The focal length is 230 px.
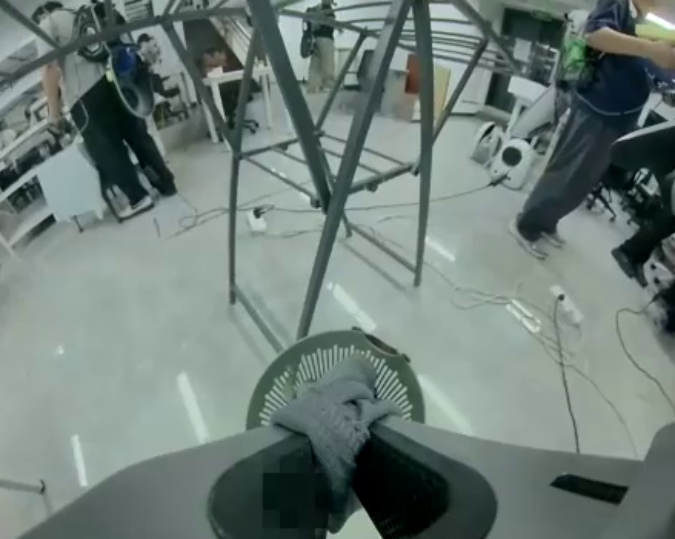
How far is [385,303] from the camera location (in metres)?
0.924

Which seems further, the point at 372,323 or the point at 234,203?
the point at 372,323

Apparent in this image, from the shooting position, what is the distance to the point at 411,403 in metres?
0.426

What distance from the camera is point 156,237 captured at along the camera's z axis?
1257mm

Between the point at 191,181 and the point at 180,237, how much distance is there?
2.727 feet

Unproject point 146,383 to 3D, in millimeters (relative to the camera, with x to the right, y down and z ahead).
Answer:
(-720, 405, 660)

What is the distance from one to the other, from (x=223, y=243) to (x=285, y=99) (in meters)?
1.094

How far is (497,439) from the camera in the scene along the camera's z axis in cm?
53.2

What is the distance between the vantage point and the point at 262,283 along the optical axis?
0.996 metres

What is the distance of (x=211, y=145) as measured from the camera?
246.9cm

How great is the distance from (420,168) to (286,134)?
262.3cm

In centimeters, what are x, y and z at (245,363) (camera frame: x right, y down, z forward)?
(-32.5, 32.3, 73.8)

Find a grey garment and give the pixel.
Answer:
(335,421)

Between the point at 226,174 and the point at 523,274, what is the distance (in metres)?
2.222

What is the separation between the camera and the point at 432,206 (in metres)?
1.448

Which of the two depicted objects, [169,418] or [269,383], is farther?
[169,418]

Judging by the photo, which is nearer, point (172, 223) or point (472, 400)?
point (472, 400)

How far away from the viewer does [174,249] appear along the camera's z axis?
1165mm
